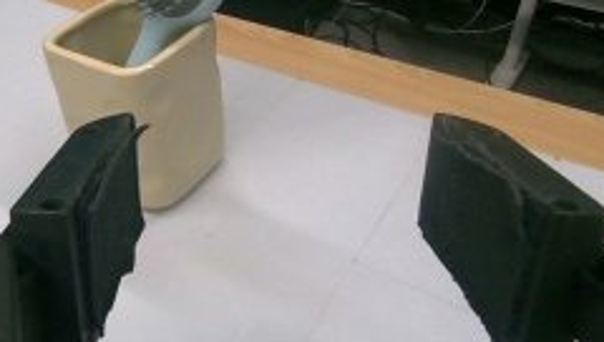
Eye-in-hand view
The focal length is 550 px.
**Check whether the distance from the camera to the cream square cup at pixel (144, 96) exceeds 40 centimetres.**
No

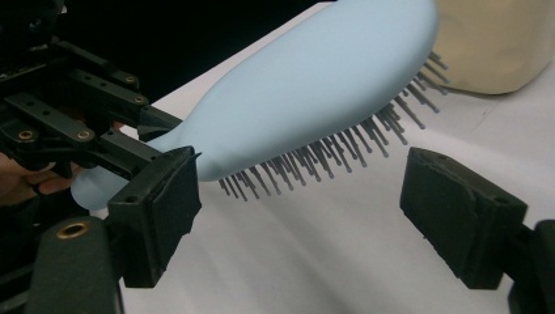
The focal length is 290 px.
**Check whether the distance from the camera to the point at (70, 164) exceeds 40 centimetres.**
No

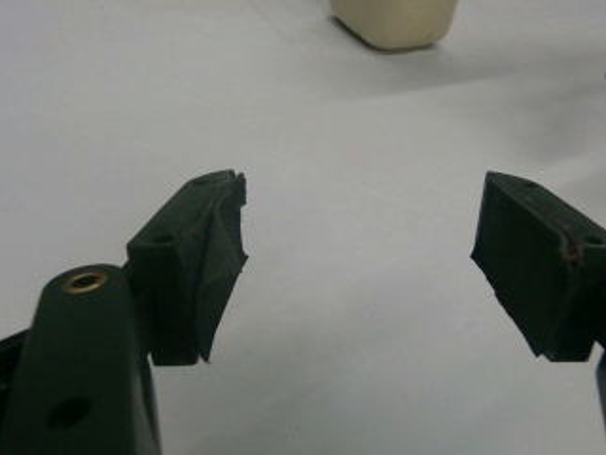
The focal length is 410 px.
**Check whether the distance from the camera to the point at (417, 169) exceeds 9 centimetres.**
Yes

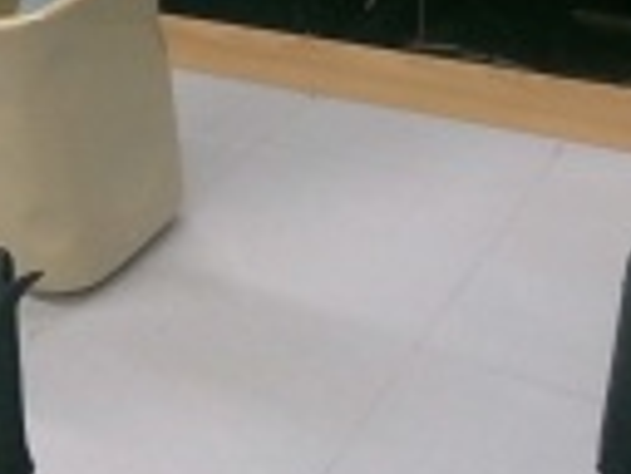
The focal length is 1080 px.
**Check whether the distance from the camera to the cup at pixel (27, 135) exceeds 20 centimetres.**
Yes

